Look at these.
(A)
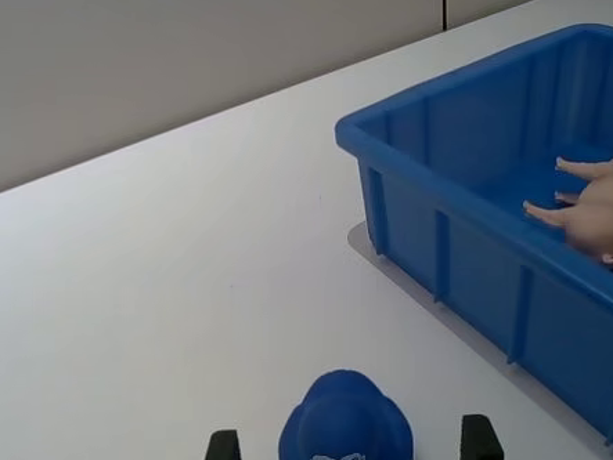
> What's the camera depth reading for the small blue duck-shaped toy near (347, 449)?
148mm
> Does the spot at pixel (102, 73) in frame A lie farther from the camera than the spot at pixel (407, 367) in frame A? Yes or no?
yes
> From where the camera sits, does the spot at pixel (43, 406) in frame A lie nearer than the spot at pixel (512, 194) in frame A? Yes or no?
yes
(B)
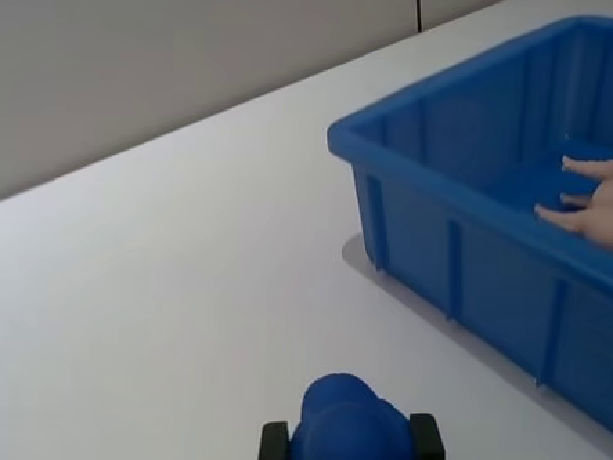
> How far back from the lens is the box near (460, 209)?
172mm
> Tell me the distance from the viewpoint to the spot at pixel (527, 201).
277mm
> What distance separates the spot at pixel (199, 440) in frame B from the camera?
201mm
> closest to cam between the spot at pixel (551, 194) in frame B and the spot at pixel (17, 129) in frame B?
the spot at pixel (551, 194) in frame B
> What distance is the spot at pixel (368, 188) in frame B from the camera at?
226mm
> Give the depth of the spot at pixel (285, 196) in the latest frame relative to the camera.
329mm
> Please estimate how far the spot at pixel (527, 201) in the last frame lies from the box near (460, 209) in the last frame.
123mm
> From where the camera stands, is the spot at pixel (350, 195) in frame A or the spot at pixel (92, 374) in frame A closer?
the spot at pixel (92, 374) in frame A
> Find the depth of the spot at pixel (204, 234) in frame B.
310mm
